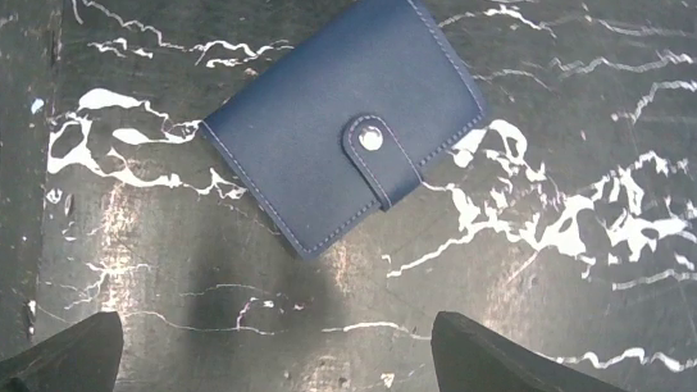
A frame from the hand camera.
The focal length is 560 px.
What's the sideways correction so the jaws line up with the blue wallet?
0.028m right

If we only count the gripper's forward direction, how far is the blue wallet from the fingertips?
0.104m

